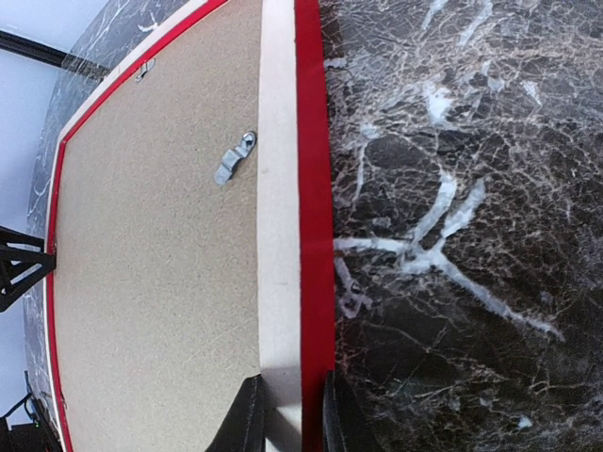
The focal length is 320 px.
**For alignment with the small metal clip located at x=233, y=155, would you move the gripper left or right? Tell me briefly.**
Left, that's it.

**Looking at the wrist feed, should the fingers be moved up or down to point at the small metal clip located at x=233, y=155? Tell me briefly.**
Up, as the camera sees it.

**What's the depth of the small metal clip located at x=233, y=155 in this frame? Roughly is fine. Tell me briefly.**
Roughly 13 cm from the viewpoint.

